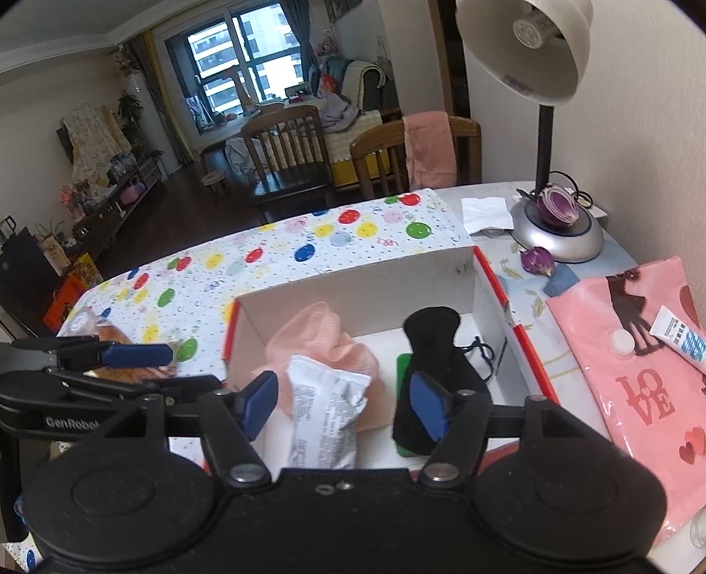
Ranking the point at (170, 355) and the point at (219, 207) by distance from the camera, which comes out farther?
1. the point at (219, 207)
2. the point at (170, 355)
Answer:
1
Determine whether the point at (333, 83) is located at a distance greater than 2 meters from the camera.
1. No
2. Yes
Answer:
2
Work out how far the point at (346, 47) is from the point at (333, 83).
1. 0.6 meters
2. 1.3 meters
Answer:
1
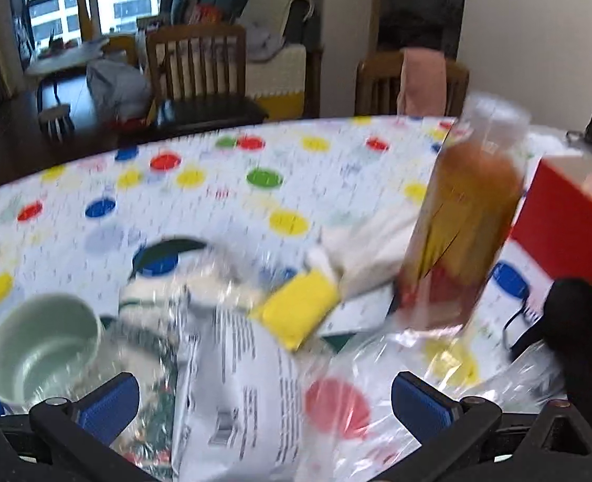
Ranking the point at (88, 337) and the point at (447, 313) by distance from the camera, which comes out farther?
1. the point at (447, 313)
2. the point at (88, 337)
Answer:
1
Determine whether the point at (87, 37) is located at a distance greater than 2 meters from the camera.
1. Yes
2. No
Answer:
1
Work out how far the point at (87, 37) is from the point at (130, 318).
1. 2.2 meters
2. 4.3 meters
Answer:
2
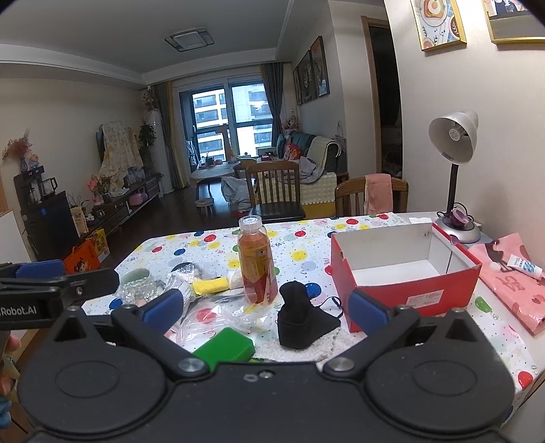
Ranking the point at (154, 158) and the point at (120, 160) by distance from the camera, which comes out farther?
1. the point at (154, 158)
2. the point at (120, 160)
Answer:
1
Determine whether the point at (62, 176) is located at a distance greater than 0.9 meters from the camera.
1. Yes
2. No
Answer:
1
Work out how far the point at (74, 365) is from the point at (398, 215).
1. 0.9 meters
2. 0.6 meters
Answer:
1
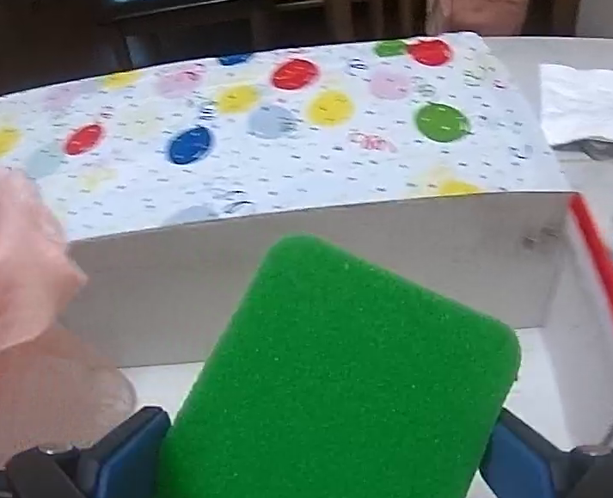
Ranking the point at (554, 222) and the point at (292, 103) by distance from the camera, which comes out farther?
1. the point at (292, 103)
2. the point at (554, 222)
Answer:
1
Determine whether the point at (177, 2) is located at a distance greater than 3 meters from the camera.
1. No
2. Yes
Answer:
1
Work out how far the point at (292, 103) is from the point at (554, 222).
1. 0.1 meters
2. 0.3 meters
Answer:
2
